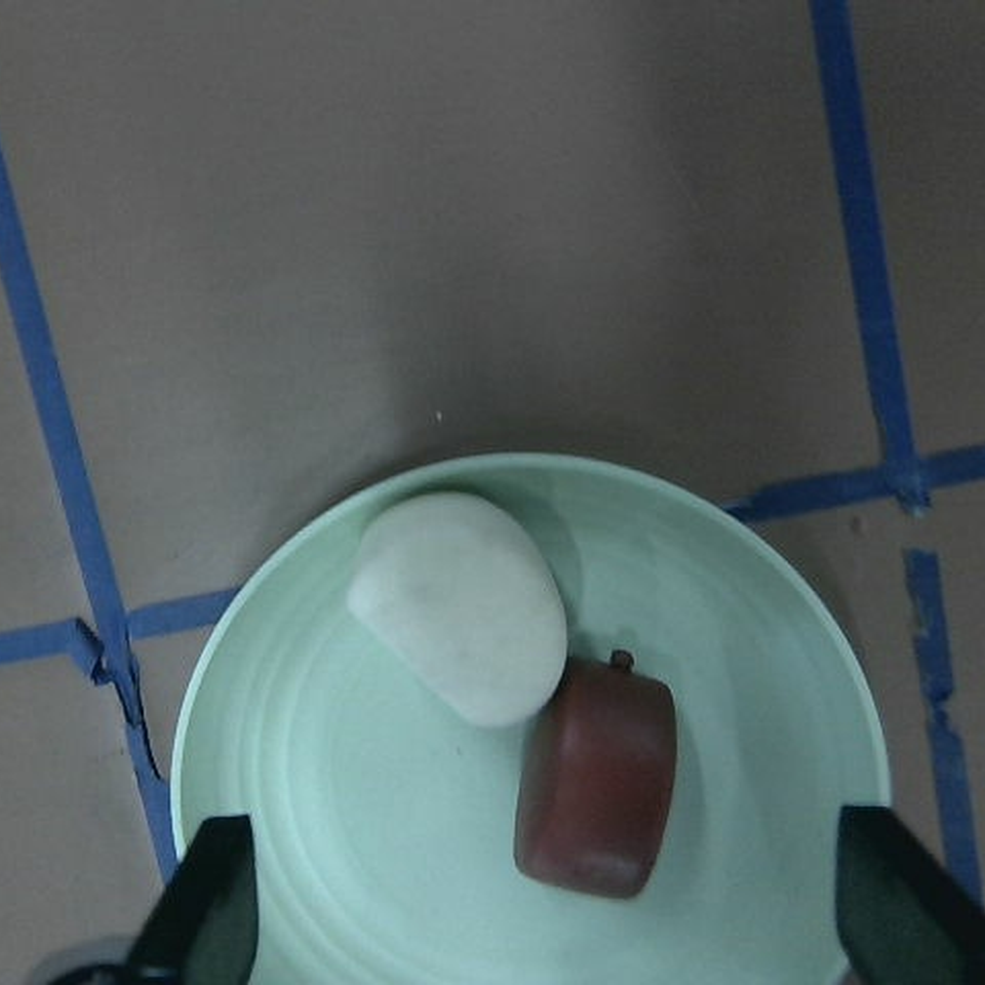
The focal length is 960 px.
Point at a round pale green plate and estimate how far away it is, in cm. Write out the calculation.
Location: (380, 799)
Opposite edges: (181, 719), (877, 719)
Apparent span = 877 - 181 = 696 px
Actual span ≈ 18.9 cm
Depth = focal length · actual span / apparent span = 960 · 18.9 / 696 = 26.1 cm
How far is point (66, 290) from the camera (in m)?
0.28
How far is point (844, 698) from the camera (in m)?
0.26
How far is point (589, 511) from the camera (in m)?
0.27
